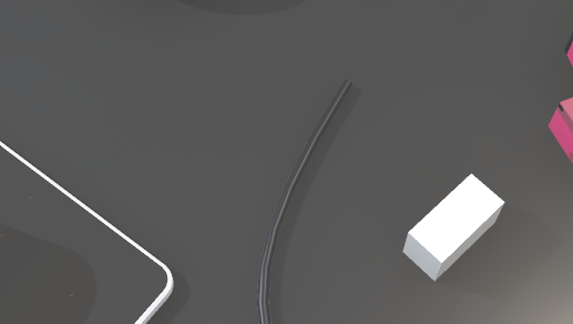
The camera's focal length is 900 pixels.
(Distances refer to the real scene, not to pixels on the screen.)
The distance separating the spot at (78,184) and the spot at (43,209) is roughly 2.4 centimetres.
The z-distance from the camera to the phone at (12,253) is 44.1 centimetres.
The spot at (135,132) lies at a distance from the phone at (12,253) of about 8.9 centimetres.
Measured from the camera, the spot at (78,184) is 46.8 centimetres away.
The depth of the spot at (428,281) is 44.2 centimetres.
